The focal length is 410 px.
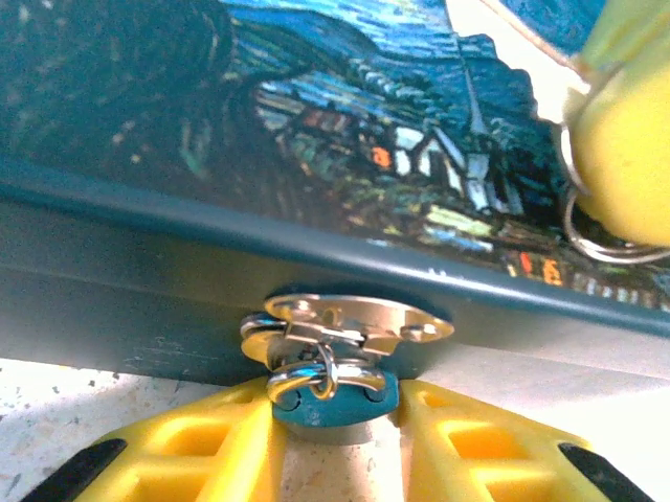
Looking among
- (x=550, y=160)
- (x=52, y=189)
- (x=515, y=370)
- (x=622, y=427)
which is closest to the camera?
(x=52, y=189)

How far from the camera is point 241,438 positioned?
0.06 m

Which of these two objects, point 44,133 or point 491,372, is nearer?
point 44,133

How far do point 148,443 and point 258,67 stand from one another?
0.06 m

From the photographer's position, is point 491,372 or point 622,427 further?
point 622,427

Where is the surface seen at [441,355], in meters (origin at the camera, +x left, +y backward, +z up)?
(-0.020, -0.078, -0.020)

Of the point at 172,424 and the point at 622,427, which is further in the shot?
the point at 622,427

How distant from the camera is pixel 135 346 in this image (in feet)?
0.26

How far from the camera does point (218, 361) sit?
84mm

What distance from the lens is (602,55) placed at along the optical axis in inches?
1.85

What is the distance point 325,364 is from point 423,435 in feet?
0.07

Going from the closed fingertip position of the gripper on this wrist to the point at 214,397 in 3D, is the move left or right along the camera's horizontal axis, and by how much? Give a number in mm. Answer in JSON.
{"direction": "left", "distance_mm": 25}

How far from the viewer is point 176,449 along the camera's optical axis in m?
0.07

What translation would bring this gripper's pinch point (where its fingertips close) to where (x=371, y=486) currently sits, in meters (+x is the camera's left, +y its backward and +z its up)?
(-0.008, -0.006, -0.024)

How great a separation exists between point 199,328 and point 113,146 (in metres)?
0.04

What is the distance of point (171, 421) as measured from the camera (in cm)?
6.9

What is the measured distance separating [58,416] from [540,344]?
0.318 feet

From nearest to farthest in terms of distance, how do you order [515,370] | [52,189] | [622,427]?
[52,189] → [515,370] → [622,427]

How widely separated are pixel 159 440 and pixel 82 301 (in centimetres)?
2.5

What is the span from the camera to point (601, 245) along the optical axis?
54mm

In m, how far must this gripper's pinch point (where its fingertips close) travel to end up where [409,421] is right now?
0.02

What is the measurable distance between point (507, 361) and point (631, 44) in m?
0.06

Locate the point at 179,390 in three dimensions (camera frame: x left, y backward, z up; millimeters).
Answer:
(37, -96, -33)

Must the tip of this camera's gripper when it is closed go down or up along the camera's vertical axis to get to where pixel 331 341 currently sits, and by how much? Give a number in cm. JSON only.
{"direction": "up", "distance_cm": 2.0}

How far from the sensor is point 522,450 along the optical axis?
0.06 metres

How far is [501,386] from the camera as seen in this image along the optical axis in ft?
0.34

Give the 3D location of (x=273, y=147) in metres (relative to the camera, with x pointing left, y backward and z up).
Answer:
(0.007, -0.049, 0.012)
